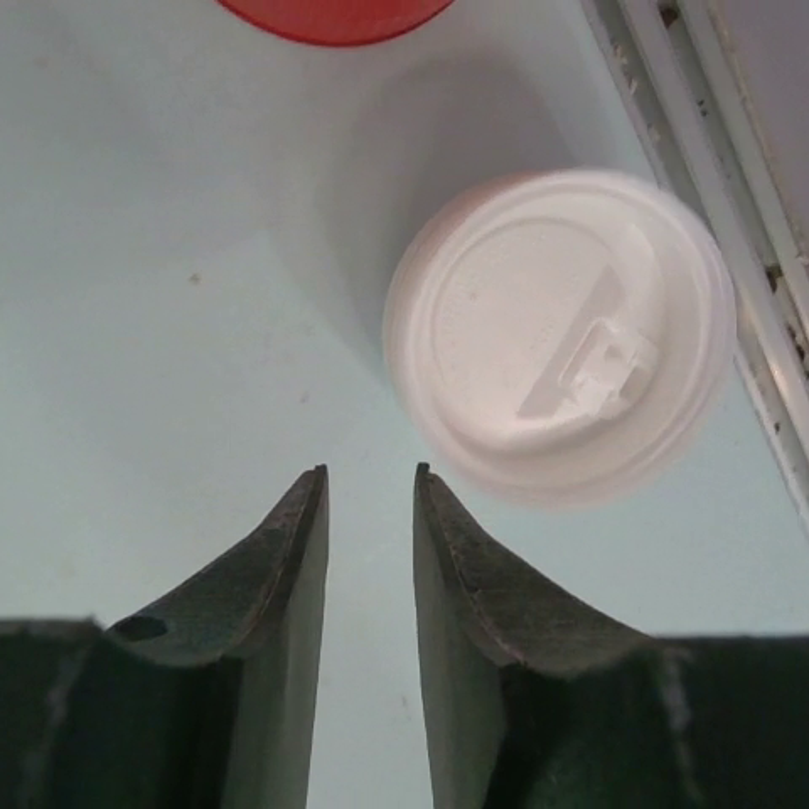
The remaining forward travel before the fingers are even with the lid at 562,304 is 6.9cm.
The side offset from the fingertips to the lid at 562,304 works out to 5.4cm right.
